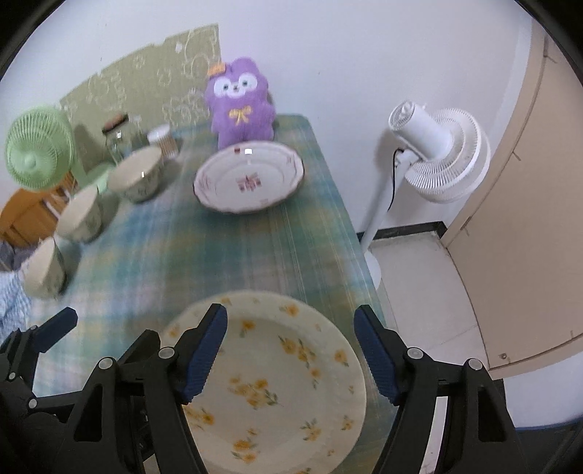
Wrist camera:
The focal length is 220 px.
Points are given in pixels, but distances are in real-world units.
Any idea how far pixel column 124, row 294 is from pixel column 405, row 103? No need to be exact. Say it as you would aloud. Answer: twenty-seven inches
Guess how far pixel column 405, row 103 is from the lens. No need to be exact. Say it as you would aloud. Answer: sixteen inches
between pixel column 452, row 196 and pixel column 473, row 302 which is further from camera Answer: pixel column 473, row 302
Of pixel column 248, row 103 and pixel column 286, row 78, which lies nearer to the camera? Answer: pixel column 248, row 103
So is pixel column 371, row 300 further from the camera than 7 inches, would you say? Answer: yes
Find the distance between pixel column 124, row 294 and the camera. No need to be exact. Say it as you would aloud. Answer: ten inches
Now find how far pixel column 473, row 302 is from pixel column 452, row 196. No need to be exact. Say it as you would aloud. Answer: thirty-four inches
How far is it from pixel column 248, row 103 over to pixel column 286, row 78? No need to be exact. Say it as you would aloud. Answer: six inches
